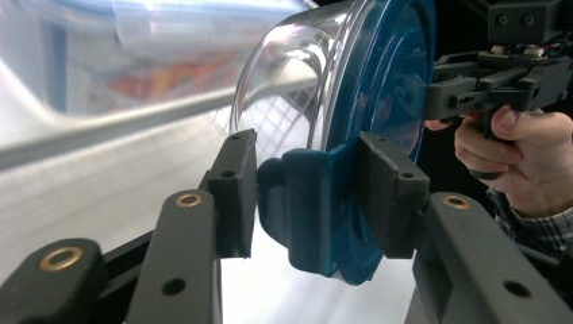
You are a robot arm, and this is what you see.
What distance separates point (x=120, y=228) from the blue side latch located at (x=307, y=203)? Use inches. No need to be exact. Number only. 11
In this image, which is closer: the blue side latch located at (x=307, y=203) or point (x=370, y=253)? blue side latch located at (x=307, y=203)
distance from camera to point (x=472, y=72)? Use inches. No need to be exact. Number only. 9
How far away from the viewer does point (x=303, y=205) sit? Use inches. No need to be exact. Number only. 4
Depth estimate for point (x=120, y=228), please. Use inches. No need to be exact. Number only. 12
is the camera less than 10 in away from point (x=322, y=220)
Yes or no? Yes
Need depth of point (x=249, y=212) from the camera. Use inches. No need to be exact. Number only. 4
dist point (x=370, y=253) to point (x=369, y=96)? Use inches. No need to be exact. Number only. 4
